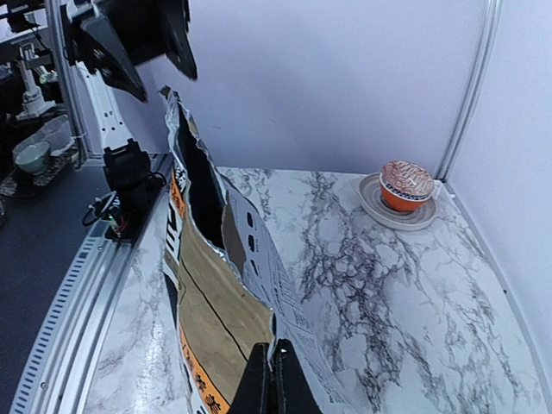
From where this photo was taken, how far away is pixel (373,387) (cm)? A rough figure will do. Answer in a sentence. Pixel (373,387) sits about 33 centimeters away.
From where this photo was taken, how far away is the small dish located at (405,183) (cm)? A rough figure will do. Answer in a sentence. The small dish located at (405,183) sits about 58 centimeters away.
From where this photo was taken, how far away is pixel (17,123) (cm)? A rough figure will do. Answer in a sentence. Pixel (17,123) sits about 99 centimeters away.
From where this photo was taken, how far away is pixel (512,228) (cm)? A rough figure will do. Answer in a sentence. Pixel (512,228) sits about 47 centimeters away.
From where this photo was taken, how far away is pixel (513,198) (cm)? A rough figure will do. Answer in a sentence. Pixel (513,198) sits about 48 centimeters away.
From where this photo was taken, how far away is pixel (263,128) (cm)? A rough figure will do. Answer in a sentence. Pixel (263,128) sits about 71 centimeters away.
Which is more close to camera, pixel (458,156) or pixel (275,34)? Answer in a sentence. It looks like pixel (275,34) is nearer.
